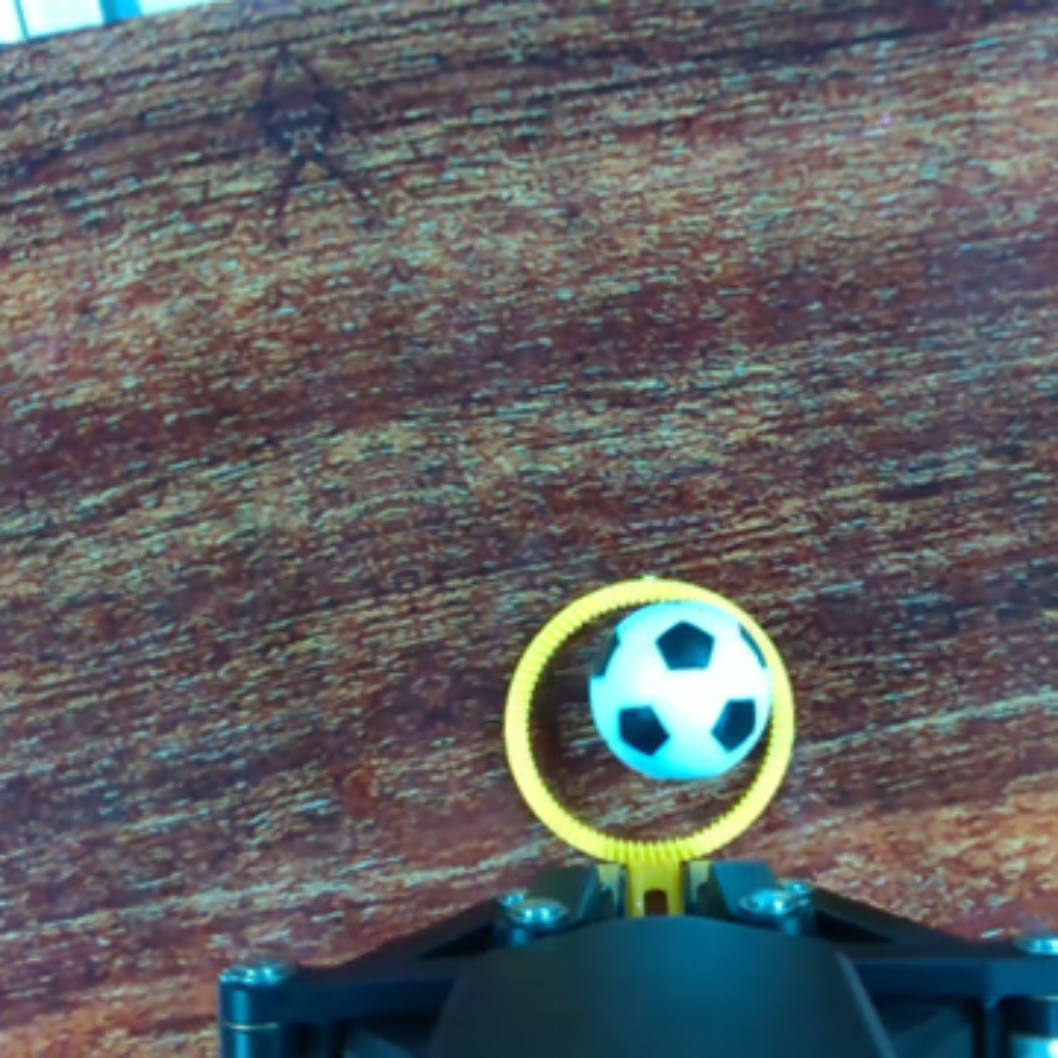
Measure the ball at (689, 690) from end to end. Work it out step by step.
Actual span ≈ 3.4 cm
Edge pixels: (589, 690), (771, 690)
Span in pixels = 771 - 589 = 182 px
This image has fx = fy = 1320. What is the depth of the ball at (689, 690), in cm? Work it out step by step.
Distance = focal length × actual span / span in pixels = 1320 × 3.4 / 182 = 24.7 cm
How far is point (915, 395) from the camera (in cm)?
27.3
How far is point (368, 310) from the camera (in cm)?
26.6
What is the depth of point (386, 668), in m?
0.269
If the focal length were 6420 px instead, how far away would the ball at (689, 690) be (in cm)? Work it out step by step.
Distance = focal length × actual span / span in pixels = 6420 × 3.4 / 182 = 119.9 cm
